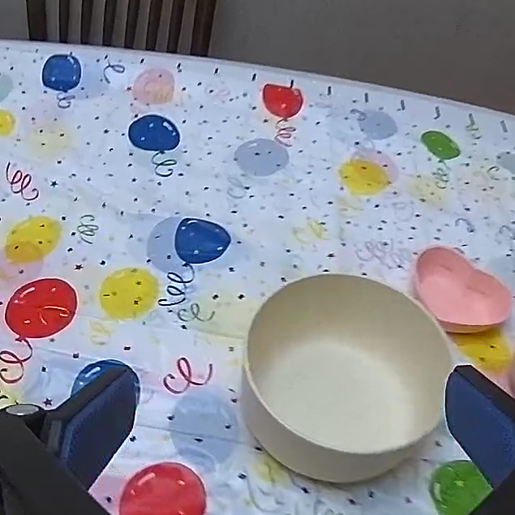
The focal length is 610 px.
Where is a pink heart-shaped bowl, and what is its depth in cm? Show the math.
Location: (466, 299)
Endpoints: (415, 265), (500, 324)
Size in the image = √((500 - 415)² + (324 - 265)²) = 103 px
Actual size ≈ 7.4 cm
Depth = focal length · actual size / size in the image = 610 · 7.4 / 103 = 43.8 cm
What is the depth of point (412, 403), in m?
0.34
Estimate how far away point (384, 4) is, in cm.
122.3
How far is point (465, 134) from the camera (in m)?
0.59
